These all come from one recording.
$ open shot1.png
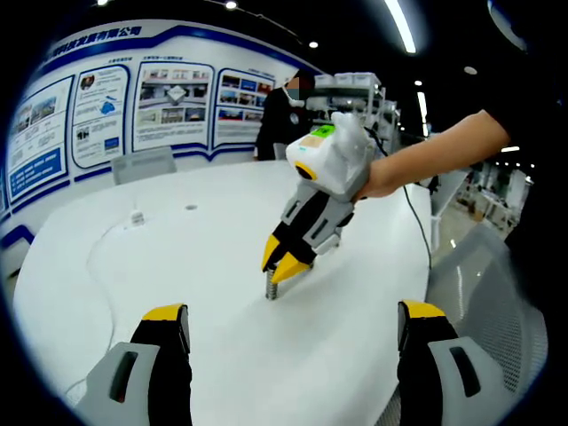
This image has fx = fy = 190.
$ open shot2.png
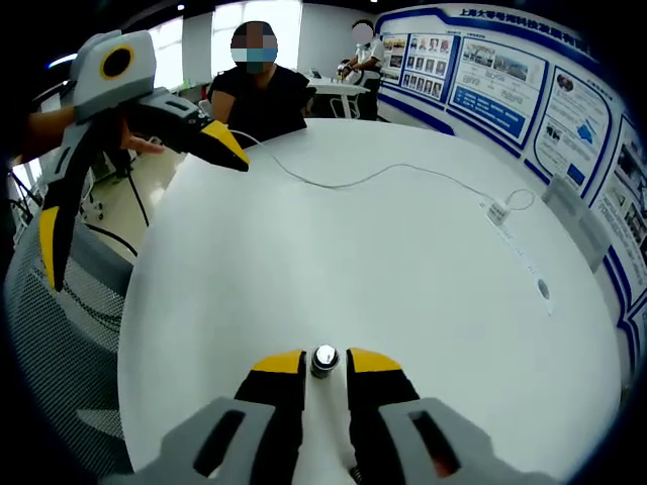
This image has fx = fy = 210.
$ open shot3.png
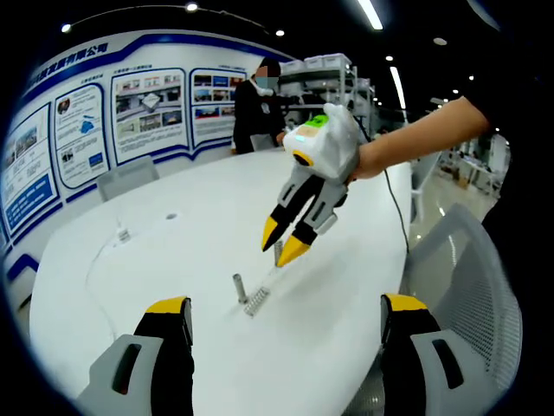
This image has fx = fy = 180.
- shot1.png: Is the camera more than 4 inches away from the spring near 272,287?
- Yes
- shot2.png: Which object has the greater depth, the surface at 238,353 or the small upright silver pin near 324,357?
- The surface at 238,353
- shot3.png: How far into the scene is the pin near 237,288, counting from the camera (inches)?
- 9.4 inches
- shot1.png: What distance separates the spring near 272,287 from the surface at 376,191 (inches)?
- 7.3 inches
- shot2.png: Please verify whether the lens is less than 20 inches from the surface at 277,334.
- Yes
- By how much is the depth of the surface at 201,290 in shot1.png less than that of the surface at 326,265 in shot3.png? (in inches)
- 3.2 inches
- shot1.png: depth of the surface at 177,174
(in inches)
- 34.1 inches
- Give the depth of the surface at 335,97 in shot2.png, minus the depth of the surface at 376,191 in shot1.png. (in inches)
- 61.3 inches
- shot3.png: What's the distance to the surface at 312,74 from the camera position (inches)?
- 82.7 inches
